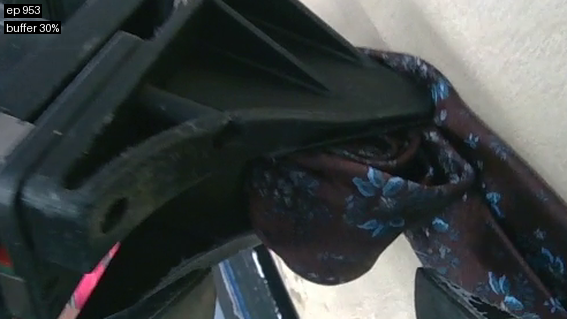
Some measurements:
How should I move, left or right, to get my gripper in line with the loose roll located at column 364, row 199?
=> right
